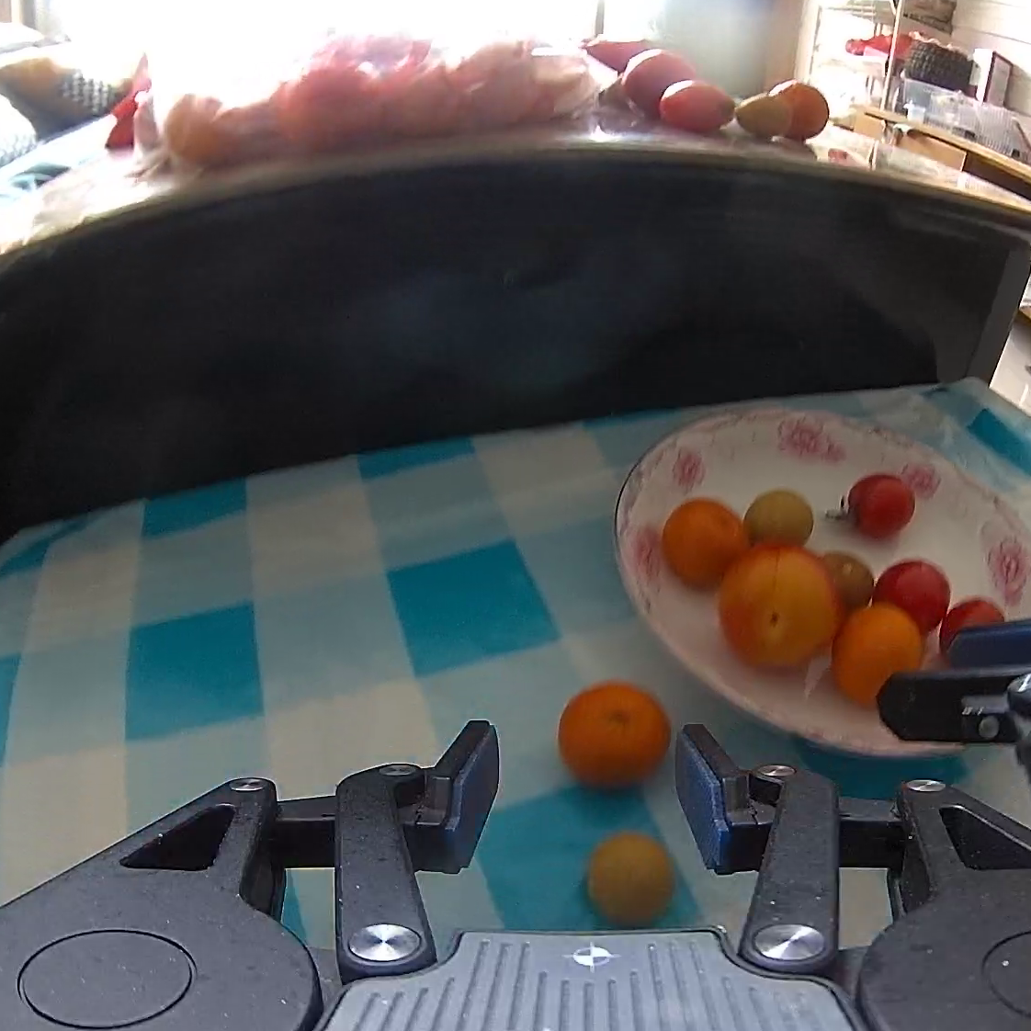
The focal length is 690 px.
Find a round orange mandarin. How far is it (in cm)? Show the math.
Location: (614, 733)
Edges: (614, 681), (614, 787)
Span in the image = 787 − 681 = 106 px
True span ≈ 3.1 cm
Depth = focal length × true span / span in the image = 690 × 3.1 / 106 = 20.2 cm
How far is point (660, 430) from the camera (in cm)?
32.6
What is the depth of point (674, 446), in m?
0.273
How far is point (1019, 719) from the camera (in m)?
0.117
